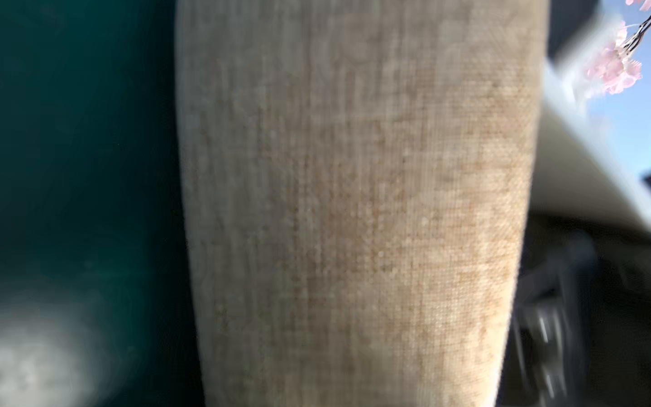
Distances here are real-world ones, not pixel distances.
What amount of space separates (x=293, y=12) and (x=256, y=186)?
0.089 ft

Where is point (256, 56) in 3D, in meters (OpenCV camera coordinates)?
(-0.011, -0.022, 0.052)

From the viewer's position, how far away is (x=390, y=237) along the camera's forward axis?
2.07 inches

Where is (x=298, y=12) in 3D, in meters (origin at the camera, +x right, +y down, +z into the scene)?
(-0.004, -0.029, 0.050)

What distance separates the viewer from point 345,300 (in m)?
0.055

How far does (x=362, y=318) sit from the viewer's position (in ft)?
0.182

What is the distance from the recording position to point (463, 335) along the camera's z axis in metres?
0.057

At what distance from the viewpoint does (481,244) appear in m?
0.054

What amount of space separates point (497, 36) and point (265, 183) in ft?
0.144

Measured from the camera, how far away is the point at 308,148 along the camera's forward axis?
0.051 m

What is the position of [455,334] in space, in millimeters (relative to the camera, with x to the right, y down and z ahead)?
(25, 24, 57)

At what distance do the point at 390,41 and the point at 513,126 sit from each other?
2.5cm

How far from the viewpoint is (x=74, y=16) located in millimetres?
48

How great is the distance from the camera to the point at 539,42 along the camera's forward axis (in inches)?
1.96

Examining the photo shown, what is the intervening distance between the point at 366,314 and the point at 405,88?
0.038 meters

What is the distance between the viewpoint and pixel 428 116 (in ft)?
0.161

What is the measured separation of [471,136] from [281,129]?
1.25 inches
